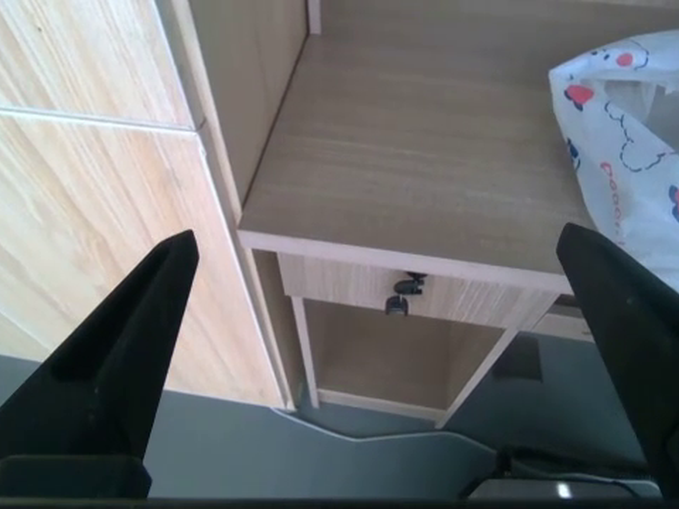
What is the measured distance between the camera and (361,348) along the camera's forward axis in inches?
39.15

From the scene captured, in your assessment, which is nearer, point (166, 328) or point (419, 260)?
point (166, 328)

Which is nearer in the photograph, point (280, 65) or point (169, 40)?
point (169, 40)

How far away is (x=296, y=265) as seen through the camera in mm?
499

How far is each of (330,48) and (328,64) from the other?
0.034 metres

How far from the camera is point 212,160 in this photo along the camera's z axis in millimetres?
386

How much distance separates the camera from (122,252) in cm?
51.7

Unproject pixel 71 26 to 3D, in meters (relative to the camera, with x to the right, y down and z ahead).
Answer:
(-0.168, -0.144, 0.291)

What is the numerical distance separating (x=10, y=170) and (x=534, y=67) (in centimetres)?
59.6

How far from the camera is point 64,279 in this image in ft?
1.972

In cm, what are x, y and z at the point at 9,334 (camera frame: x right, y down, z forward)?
(-64.6, 15.7, 89.3)

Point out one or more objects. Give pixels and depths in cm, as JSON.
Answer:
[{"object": "shopping bag", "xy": [672, 198], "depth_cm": 35.9}, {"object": "small key", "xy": [403, 294], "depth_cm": 47.3}]

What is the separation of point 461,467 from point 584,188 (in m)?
0.754

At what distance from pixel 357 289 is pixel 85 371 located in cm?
43.3

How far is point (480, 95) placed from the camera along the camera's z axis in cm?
55.6

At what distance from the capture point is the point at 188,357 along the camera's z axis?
804 millimetres

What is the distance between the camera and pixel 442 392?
0.952m

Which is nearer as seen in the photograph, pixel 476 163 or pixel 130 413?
pixel 130 413
